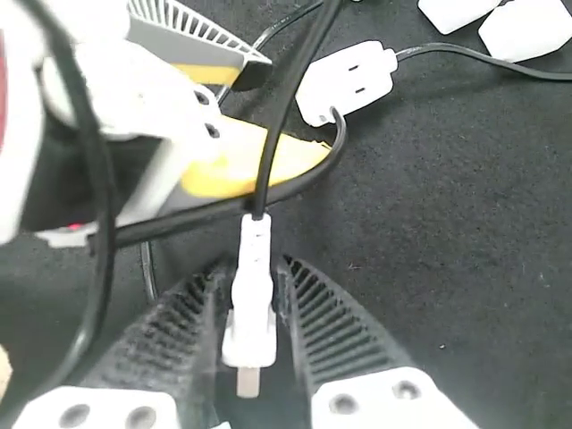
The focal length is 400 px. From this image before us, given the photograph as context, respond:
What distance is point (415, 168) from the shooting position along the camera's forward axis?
8.72 inches

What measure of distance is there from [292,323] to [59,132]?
0.07 metres

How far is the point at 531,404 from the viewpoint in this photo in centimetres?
18.8

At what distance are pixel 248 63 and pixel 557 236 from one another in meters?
0.18

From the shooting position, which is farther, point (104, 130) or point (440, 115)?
point (440, 115)

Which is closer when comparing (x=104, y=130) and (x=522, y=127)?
(x=104, y=130)

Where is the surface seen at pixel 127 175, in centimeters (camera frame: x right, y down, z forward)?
(-3.2, -0.7, 8.6)

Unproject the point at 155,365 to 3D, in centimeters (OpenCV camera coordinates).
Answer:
(-2.6, 3.2, 8.4)

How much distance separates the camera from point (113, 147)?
0.259 ft

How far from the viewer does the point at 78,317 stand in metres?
0.19

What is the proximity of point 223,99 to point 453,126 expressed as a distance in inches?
5.14

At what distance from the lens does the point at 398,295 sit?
0.20 metres

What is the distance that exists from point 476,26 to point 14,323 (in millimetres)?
301

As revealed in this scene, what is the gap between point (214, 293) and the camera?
0.11 metres

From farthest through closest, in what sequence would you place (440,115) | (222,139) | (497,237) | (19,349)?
(440,115)
(497,237)
(19,349)
(222,139)

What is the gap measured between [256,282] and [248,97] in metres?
0.14

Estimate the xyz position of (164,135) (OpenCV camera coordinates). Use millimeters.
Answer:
(-24, -15, 82)

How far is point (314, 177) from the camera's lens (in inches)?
4.73

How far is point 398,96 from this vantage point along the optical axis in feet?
0.77

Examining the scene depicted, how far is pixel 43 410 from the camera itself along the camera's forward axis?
7.1cm

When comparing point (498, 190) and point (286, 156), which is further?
point (498, 190)

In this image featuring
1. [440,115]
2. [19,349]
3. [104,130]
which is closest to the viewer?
[104,130]

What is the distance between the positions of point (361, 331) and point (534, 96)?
0.22 m
